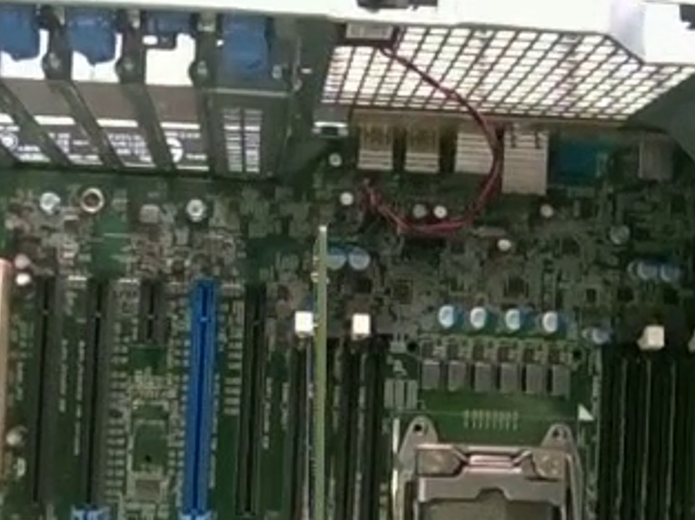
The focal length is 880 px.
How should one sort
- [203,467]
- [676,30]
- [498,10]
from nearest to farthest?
[498,10]
[676,30]
[203,467]

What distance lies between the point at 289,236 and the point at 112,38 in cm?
13.4

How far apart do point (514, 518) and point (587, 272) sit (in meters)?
0.104

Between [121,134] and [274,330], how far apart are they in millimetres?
99

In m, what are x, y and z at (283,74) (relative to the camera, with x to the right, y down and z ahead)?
(-0.018, -0.051, 0.250)

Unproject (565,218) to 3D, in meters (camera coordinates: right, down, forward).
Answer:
(0.088, -0.016, 0.369)

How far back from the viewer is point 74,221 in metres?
0.347

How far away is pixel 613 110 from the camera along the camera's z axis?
32.5cm

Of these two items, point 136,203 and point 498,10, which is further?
point 136,203

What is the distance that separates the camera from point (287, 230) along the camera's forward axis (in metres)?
0.356

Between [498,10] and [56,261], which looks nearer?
[498,10]

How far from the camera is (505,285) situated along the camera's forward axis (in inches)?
14.25

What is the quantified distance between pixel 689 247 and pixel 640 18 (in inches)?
6.63

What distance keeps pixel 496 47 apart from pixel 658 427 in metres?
0.178

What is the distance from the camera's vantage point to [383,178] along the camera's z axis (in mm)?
361

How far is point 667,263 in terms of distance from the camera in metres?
0.367

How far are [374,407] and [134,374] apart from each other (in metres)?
0.097

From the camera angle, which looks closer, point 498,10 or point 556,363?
point 498,10

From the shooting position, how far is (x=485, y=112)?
0.331 m

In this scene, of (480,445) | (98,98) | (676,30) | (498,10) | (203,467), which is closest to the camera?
(498,10)

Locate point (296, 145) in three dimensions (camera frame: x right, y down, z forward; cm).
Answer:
(-2.1, -4.5, 35.3)

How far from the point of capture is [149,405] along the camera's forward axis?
34.0 centimetres

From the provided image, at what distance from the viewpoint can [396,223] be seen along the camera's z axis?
1.178 ft
